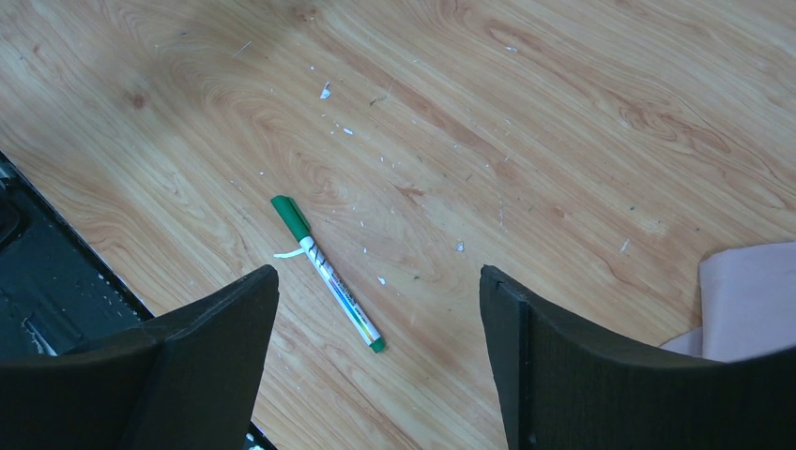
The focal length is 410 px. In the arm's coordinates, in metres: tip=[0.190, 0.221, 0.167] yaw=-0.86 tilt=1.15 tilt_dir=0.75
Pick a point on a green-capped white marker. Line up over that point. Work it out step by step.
Green-capped white marker: pixel (323, 272)
Spot straight below the gripper: (406, 306)
Offset right in the picture ≈ -0.059 m
Offset up in the picture ≈ 0.025 m
Picture right, in the arm's axes = (cos(yaw), sin(yaw)) = (cos(-0.86), sin(-0.86)) = (0.652, -0.758)
Picture up, in the arm's axes = (-sin(yaw), cos(yaw)) = (0.758, 0.652)
Move = offset right · picture right + offset up · picture up = -0.059 · (0.652, -0.758) + 0.025 · (0.758, 0.652) = (-0.020, 0.061) m
New position = tip + move = (0.190, 0.221) + (-0.020, 0.061) = (0.170, 0.282) m
Distance to move = √((-0.020)² + 0.061²) = 0.064 m
Lined up already (within 0.02 m)? 0.064 ≥ 0.02, so no
